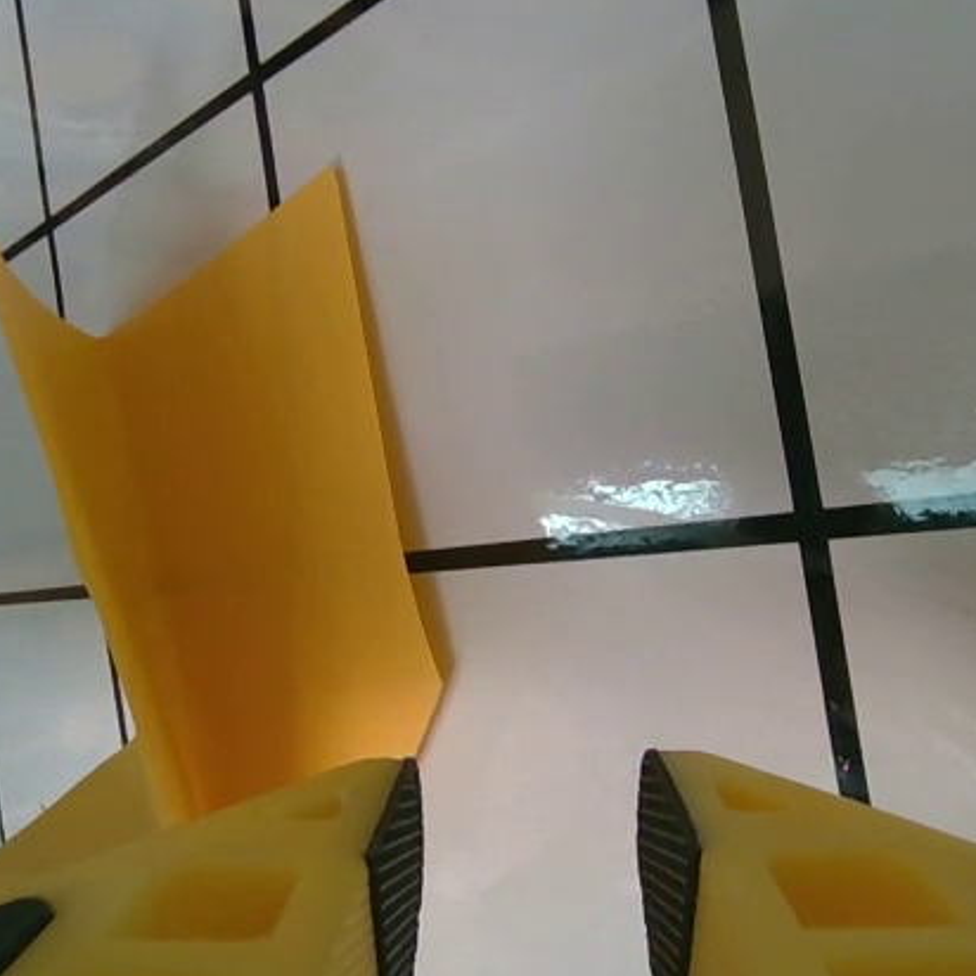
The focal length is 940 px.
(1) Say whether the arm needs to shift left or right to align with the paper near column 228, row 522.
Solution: left
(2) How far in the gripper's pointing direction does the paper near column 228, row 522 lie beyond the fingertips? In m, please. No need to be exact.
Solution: 0.11
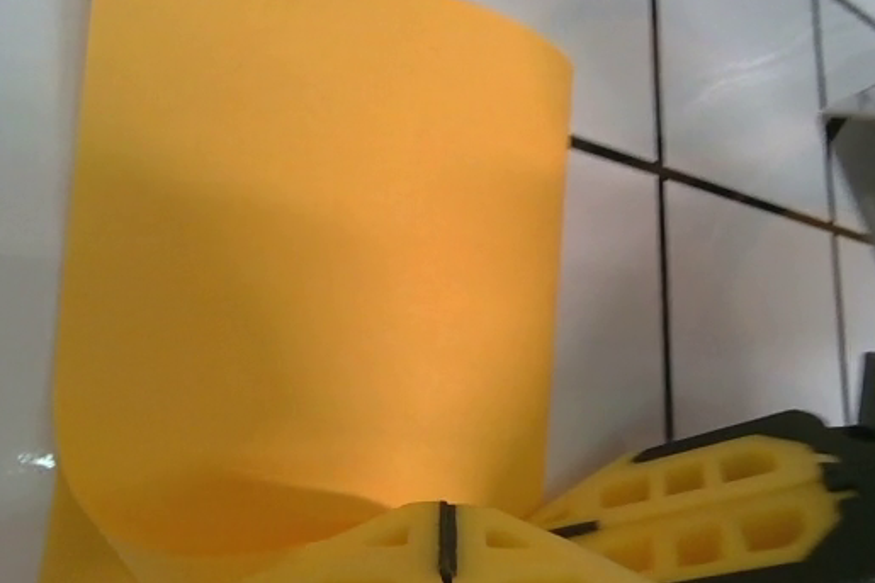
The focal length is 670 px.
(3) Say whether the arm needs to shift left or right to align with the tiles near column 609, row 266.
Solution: right
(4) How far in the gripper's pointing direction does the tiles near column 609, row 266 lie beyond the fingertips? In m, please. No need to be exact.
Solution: 0.09
